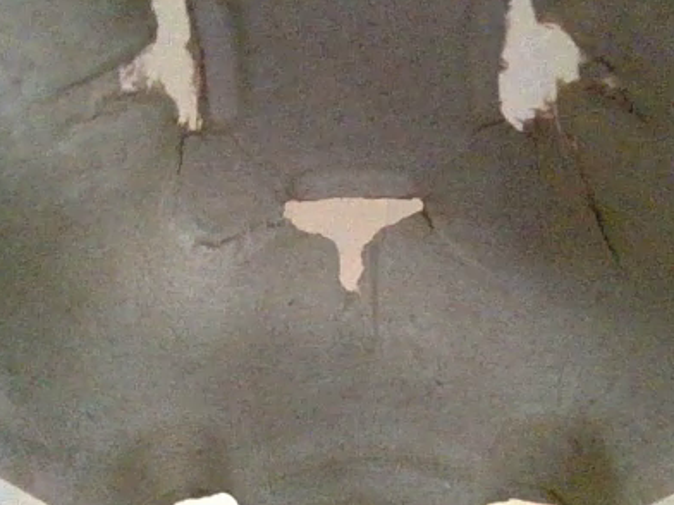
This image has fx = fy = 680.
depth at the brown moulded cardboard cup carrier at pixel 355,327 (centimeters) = 10
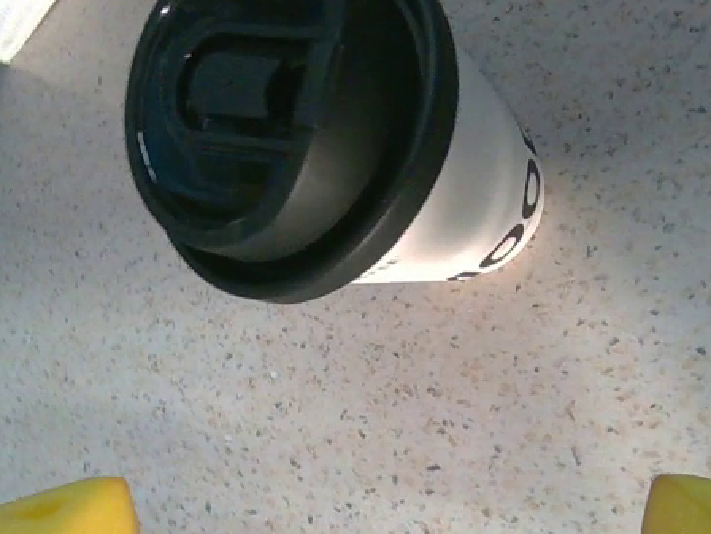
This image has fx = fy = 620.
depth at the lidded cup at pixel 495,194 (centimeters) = 17
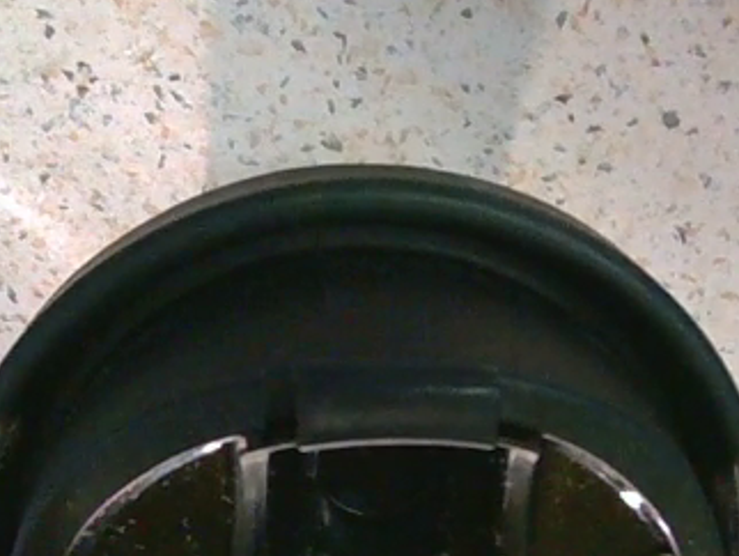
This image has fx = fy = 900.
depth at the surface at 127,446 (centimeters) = 8
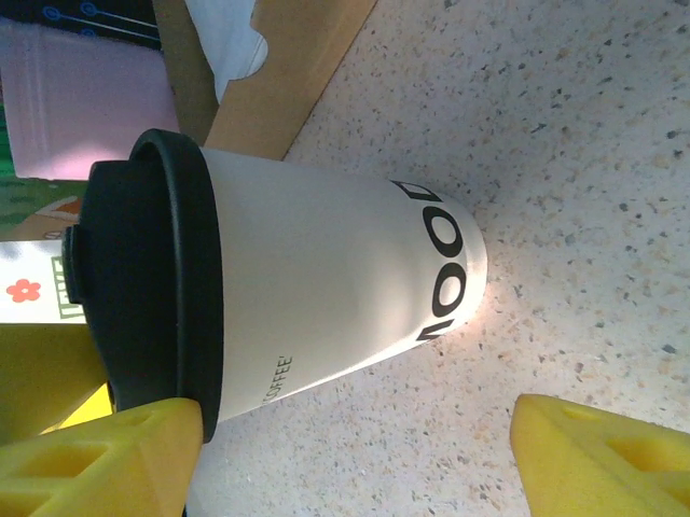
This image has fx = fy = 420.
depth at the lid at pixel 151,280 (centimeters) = 9
